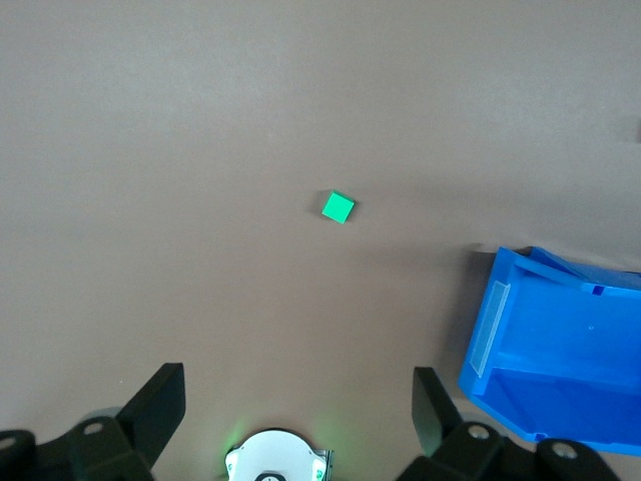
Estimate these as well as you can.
- distance camera to the point at (102,266): 63.5 cm.
- the point at (102,266)–the point at (423,248) distance: 52.2 cm.
- range the point at (593,172) to the point at (360,422): 56.4 cm.
- the point at (360,422) distance from viewpoint: 70.7 cm.
